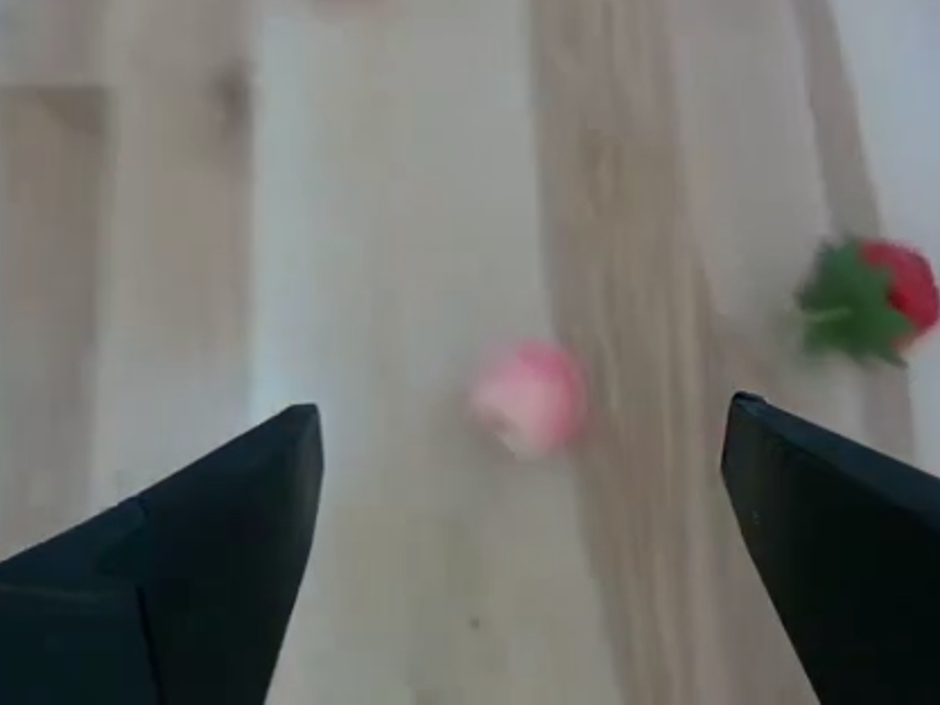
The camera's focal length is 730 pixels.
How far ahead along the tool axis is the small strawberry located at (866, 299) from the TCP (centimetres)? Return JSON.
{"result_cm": 9.0}
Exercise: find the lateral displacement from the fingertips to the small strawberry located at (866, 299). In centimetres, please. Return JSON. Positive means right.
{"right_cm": 10.2}
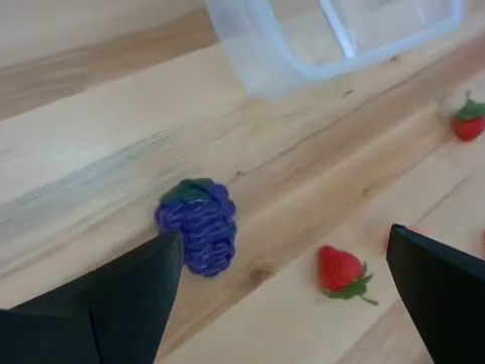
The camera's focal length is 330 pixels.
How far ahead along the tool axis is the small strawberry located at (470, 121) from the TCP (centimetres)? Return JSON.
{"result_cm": 23.8}
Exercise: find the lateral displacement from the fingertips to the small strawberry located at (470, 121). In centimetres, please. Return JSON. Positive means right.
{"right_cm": 21.1}
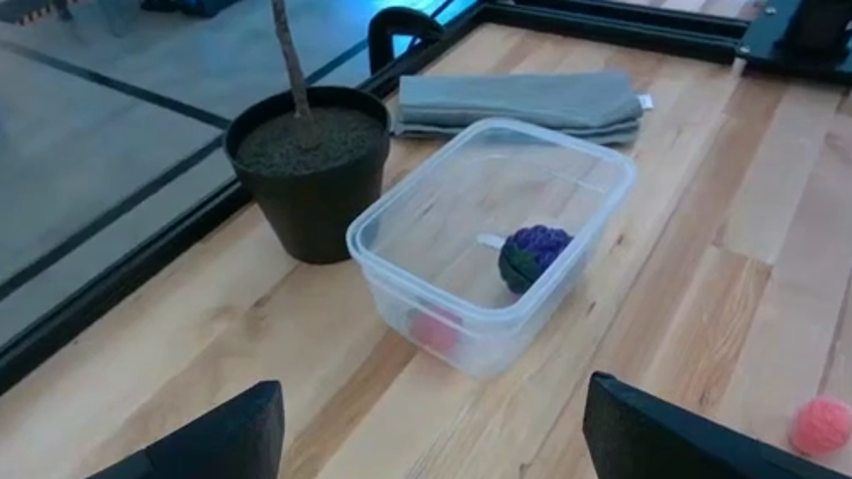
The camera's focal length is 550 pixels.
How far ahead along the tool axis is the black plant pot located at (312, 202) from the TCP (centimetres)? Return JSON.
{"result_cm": 28.2}
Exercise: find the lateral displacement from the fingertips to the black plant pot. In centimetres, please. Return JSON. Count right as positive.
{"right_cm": -5.7}
